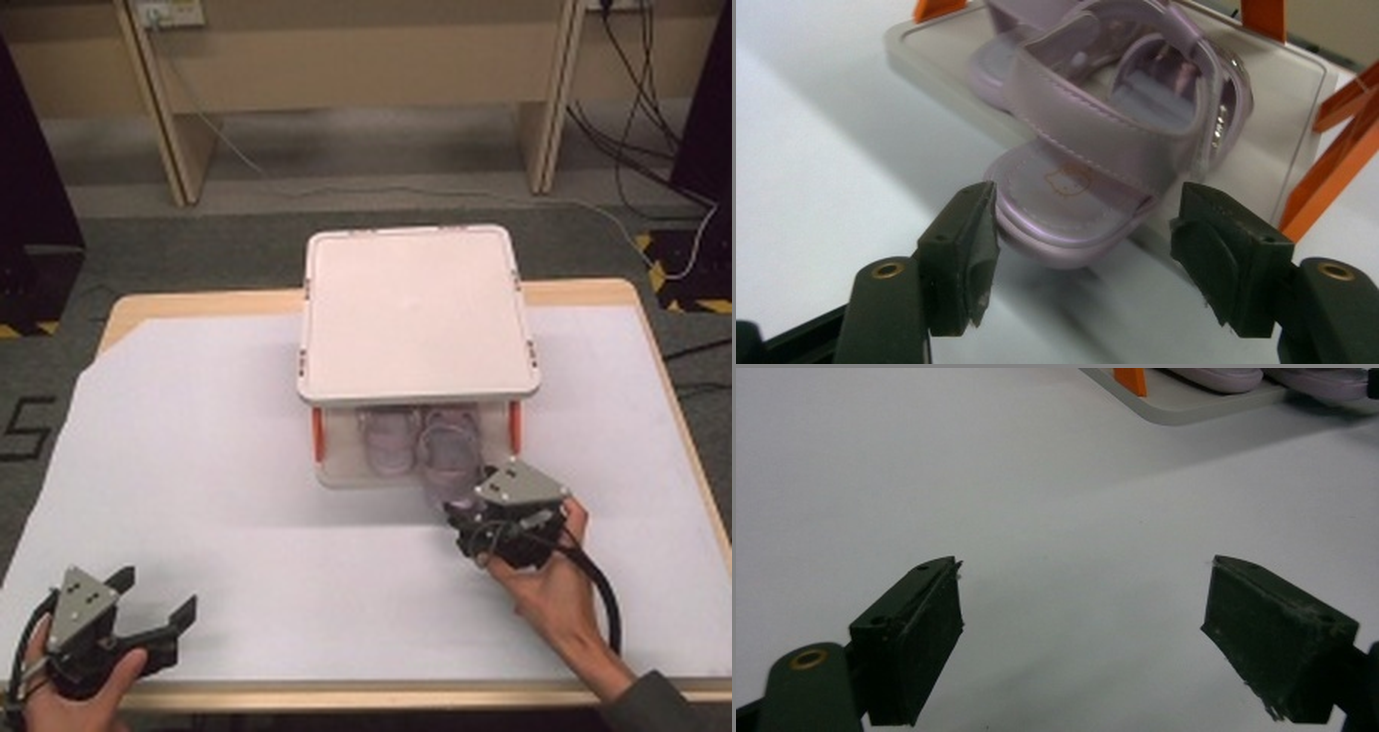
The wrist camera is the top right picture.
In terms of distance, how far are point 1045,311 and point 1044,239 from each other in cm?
3.8

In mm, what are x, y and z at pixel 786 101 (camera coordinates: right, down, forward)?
(-136, -41, 164)

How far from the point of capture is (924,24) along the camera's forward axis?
0.20 metres

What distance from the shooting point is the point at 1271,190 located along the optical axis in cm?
16.7

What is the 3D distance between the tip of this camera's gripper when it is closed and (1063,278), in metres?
0.04

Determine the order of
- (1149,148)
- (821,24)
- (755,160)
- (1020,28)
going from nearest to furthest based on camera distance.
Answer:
1. (1149,148)
2. (755,160)
3. (1020,28)
4. (821,24)

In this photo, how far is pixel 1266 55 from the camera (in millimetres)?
264

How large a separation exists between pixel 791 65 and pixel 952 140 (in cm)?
10.4

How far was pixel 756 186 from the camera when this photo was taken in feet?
0.44

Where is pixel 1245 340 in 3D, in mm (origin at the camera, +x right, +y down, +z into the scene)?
(73, 61, 126)

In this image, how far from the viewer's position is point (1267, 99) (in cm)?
22.2

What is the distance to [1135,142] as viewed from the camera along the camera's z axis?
93mm

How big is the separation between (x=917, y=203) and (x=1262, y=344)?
0.15m

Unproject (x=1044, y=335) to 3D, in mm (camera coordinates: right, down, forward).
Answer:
(-4, 54, 116)

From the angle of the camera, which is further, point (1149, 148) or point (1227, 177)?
point (1227, 177)

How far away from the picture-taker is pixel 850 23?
0.701 feet

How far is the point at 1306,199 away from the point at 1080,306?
104 millimetres

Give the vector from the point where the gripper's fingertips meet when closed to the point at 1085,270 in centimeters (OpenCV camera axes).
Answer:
(0.3, 2.7, 2.2)

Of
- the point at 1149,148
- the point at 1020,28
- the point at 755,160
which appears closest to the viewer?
the point at 1149,148

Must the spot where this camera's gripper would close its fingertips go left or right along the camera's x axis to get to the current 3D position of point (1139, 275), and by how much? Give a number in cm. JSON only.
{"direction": "right", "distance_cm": 2.6}

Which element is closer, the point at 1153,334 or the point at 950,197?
the point at 1153,334

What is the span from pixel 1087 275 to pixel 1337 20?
5.160 ft

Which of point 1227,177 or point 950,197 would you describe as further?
point 1227,177

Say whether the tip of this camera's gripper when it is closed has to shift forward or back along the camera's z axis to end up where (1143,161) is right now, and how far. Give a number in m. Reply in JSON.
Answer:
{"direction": "back", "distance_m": 0.018}

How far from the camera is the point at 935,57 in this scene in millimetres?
191

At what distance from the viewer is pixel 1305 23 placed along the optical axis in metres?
1.23

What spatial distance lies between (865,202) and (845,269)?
0.03 meters
